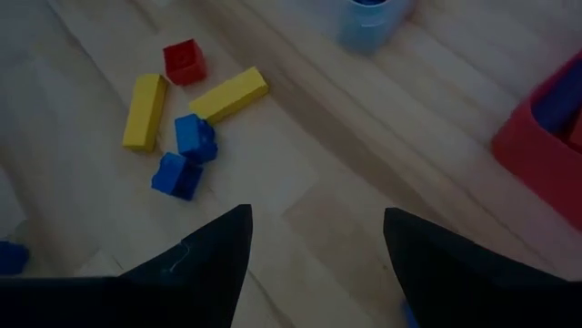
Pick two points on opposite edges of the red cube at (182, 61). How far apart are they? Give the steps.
True size ≈ 3.8 cm
Edges: (177, 44), (190, 84)
Apparent size = sqrt((190 - 177)^2 + (84 - 44)^2) = 42 px
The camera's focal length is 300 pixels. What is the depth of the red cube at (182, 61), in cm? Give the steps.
Distance from the camera = focal length * true size / apparent size = 300 * 3.8 / 42 = 27.1 cm
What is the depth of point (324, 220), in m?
0.24
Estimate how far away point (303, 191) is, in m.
0.25
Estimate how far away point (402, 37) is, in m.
0.27
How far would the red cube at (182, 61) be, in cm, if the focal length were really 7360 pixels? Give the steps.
Distance from the camera = focal length * true size / apparent size = 7360 * 3.8 / 42 = 665.9 cm
